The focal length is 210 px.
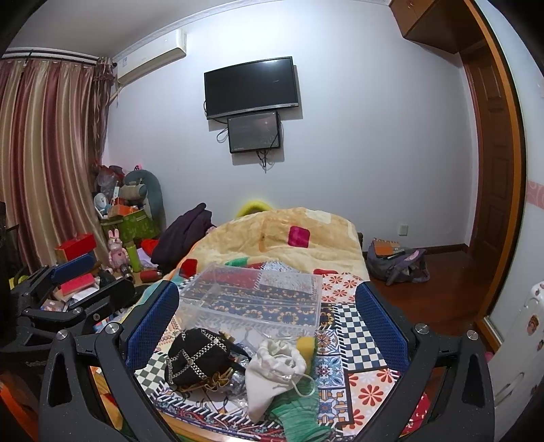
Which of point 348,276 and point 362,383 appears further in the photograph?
point 348,276

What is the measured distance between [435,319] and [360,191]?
1.104 meters

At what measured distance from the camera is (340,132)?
141.2 centimetres

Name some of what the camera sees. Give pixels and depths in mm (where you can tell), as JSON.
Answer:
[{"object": "chain net", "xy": [197, 357]}, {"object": "backpack", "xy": [398, 265], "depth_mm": 1220}, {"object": "white drawstring pouch", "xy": [275, 371], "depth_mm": 201}, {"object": "yellow sponge", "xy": [305, 344], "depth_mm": 255}, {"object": "empty clear plastic box", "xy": [252, 299]}, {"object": "green cloth", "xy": [299, 411]}]

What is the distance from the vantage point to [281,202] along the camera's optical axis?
5.502 ft

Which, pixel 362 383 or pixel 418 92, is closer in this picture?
pixel 362 383

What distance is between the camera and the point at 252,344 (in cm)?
32.4

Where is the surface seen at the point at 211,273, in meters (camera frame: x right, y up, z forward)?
(-0.126, -0.111, 0.470)

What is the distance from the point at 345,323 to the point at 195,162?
1701 mm

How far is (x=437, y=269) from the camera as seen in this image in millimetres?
1308

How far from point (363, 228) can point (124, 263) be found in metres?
1.772

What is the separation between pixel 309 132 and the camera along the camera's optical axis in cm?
145.9

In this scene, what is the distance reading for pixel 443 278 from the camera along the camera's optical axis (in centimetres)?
118.0

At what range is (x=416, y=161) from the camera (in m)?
1.345

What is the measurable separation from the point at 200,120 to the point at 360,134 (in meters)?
1.299

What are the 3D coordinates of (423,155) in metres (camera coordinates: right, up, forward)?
(1.312, 0.580, 1.314)

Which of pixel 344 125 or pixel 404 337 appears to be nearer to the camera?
pixel 404 337

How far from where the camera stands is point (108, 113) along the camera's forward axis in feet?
5.434
